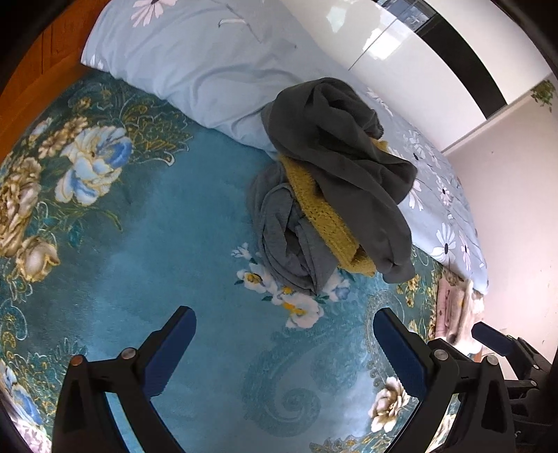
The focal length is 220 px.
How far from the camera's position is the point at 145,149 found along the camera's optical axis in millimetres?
286

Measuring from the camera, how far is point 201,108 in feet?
1.034

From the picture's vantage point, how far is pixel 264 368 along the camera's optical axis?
267 millimetres

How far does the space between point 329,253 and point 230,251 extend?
0.146 m

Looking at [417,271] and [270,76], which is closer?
[270,76]

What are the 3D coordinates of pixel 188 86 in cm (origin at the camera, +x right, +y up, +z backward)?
(-17.2, 28.8, -29.0)

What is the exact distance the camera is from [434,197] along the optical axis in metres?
0.537

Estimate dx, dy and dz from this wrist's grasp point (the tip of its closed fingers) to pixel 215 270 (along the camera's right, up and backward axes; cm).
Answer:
(-9.1, -0.4, -15.6)

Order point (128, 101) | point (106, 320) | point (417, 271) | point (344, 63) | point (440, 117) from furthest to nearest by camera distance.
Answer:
point (440, 117)
point (344, 63)
point (417, 271)
point (128, 101)
point (106, 320)

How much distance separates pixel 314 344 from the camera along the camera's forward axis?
1.009 ft

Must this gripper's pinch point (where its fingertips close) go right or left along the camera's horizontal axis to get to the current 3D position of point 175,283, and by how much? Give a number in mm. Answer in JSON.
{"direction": "left", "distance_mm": 141}

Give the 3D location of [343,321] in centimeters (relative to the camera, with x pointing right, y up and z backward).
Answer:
(10.7, -13.6, -34.2)

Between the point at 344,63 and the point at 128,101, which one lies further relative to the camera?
the point at 344,63

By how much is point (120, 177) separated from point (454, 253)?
90.7cm

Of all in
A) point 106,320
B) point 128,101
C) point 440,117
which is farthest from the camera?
point 440,117

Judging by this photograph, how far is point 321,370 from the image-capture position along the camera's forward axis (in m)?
0.296

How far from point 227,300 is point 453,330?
26.27 inches

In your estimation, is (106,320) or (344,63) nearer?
(106,320)

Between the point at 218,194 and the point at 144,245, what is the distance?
13.9cm

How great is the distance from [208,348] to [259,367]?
7.7 cm

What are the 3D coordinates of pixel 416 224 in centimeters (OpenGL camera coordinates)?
(35.9, 4.9, -49.2)

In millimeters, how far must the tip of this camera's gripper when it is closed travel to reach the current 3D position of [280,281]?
194

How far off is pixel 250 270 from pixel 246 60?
0.399m

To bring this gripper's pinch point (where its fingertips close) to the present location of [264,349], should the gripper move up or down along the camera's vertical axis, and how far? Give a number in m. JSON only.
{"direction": "down", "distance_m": 0.117}

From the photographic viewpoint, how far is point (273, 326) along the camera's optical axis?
0.295 m

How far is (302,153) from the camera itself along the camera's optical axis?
0.291 m

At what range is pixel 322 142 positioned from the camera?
0.991 feet
